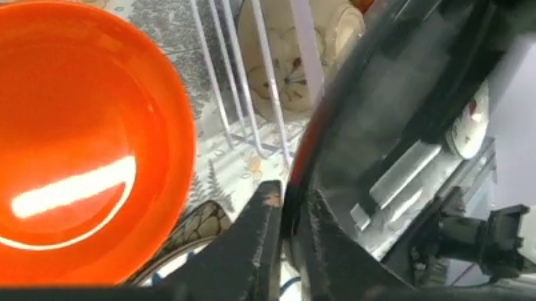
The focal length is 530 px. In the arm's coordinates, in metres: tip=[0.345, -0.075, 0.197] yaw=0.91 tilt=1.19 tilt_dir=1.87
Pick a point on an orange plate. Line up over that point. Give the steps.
Orange plate: at (36, 137)
Going straight down, the gripper lands at: (1, 167)
Offset right in the picture ≈ 0.016 m
Offset up in the picture ≈ 0.014 m
Picture right, in the arm's axes = (cos(yaw), sin(yaw)) = (cos(0.91), sin(0.91)) = (0.614, 0.790)
Picture up, in the arm's axes = (-sin(yaw), cos(yaw)) = (-0.790, 0.614)
Move = offset right × picture right + offset up × picture up = 0.016 × (0.614, 0.790) + 0.014 × (-0.790, 0.614) = (-0.001, 0.021) m
Target = tip + move = (0.345, -0.075) + (-0.001, 0.021) = (0.344, -0.054) m
Length of the move = √((-0.001)² + 0.021²) = 0.021 m
Lined up before the move (within 0.02 m)? 0.021 ≥ 0.02, so no
